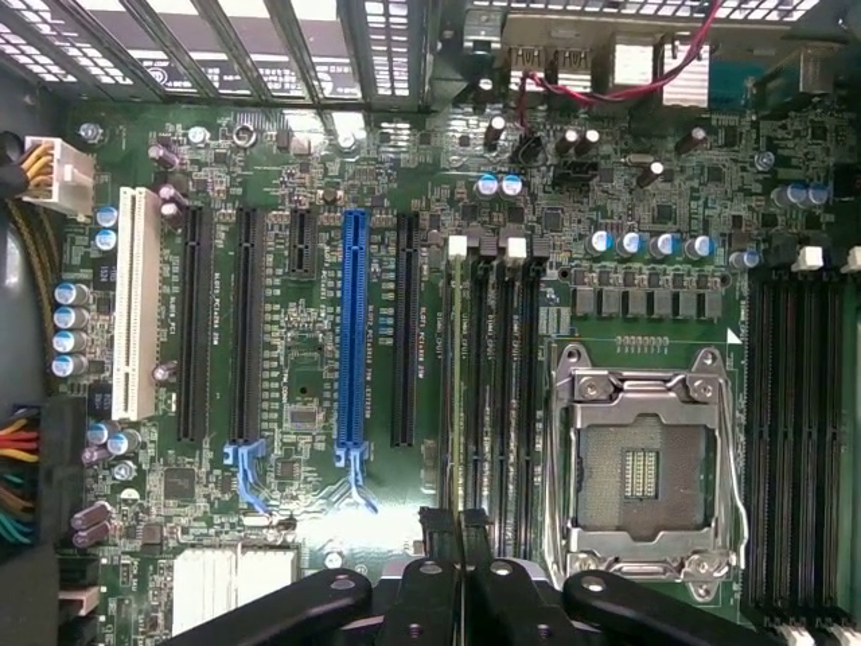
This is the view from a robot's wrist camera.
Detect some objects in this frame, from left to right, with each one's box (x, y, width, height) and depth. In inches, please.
1. multicolored wire bundle: [17, 143, 37, 47]; 7.2 in
2. white expansion slot: [22, 136, 74, 86]; 7.7 in
3. green motherboard: [63, 102, 794, 544]; 8.1 in
4. white expansion slot: [112, 187, 48, 234]; 7.8 in
5. black memory slot: [176, 206, 38, 235]; 8.2 in
6. black memory slot: [229, 209, 36, 235]; 8.3 in
7. black expansion slot: [288, 209, 31, 71]; 8.3 in
8. blue expansion slot: [335, 210, 42, 303]; 8.1 in
9. black memory slot: [391, 213, 30, 234]; 8.3 in
10. black memory slot: [437, 268, 16, 241]; 8.4 in
11. black memory slot: [464, 257, 28, 252]; 8.2 in
12. black memory slot: [490, 261, 28, 296]; 8.4 in
13. black expansion slot: [513, 238, 37, 322]; 8.4 in
14. black expansion slot: [744, 269, 112, 360]; 8.6 in
15. black memory slot: [745, 279, 30, 335]; 8.5 in
16. black memory slot: [770, 277, 29, 329]; 8.5 in
17. black memory slot: [790, 280, 32, 327]; 8.5 in
18. black memory slot: [814, 283, 31, 325]; 8.5 in

